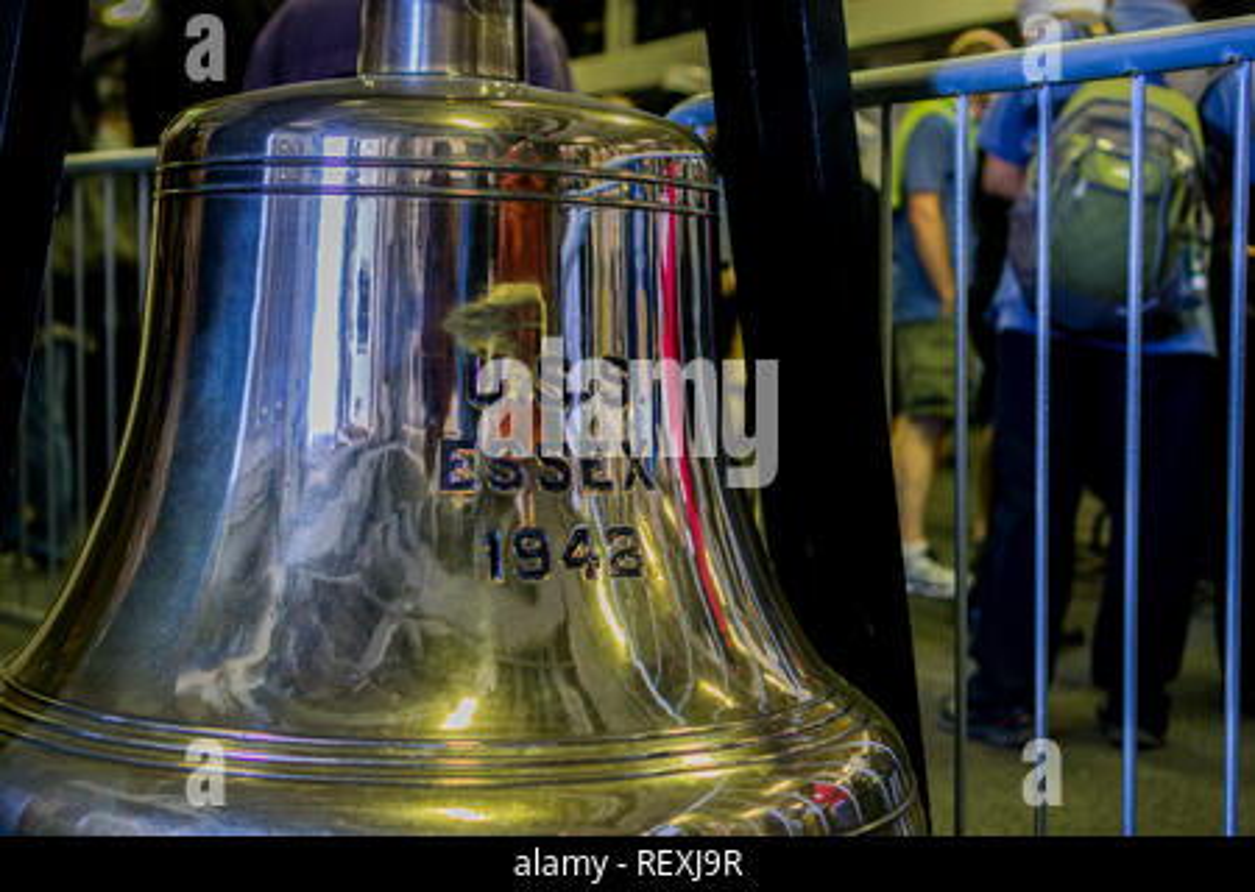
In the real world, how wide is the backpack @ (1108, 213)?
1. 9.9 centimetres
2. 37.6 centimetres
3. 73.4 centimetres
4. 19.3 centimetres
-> 2
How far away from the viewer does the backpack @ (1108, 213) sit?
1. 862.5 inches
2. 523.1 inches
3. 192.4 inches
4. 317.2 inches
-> 3
